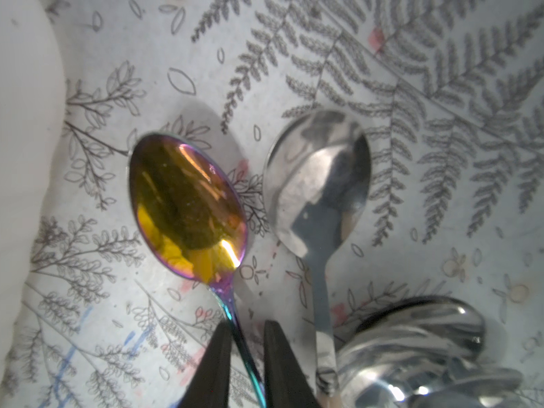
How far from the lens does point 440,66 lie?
8.3 centimetres

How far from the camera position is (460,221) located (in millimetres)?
97

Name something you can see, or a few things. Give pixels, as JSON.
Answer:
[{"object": "silver spoon", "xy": [317, 180]}]

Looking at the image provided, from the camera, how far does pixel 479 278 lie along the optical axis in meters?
0.104

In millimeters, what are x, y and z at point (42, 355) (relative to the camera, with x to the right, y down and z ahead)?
(-97, 59, 86)

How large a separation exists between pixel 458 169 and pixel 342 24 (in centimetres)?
6.4

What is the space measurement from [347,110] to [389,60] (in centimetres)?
1.9

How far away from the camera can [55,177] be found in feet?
0.239

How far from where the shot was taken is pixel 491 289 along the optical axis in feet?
0.349

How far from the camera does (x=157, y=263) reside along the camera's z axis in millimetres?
85

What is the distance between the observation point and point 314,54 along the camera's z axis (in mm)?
77

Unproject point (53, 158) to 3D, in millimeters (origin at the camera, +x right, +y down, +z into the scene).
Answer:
(-76, -15, 71)

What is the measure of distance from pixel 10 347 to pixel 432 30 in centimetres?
19.4

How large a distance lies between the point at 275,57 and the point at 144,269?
0.086 metres

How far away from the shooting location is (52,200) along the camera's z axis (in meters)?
0.074
